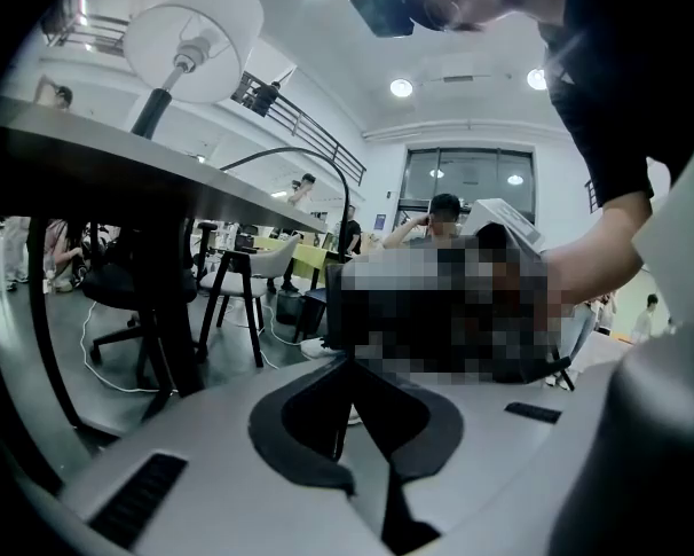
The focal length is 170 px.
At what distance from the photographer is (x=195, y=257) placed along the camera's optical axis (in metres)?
1.788

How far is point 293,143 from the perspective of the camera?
279.3cm

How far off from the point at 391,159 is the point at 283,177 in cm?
307.7

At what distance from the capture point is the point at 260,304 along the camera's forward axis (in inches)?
47.58

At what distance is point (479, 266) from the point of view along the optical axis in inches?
4.04

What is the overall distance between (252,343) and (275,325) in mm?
612

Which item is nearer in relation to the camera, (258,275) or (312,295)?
(258,275)

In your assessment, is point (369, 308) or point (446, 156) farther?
point (446, 156)

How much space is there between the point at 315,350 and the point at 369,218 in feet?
15.200

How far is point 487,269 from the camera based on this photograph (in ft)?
0.338

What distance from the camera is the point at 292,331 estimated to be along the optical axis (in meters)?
1.388

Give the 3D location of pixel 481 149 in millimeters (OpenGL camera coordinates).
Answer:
(3574, 3393, -3242)

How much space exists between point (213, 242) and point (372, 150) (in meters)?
5.098

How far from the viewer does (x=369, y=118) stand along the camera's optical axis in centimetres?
400.5

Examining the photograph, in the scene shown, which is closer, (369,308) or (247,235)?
(369,308)

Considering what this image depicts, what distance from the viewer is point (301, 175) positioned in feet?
11.755

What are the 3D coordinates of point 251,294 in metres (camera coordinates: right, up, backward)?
(-0.463, -0.079, -0.780)
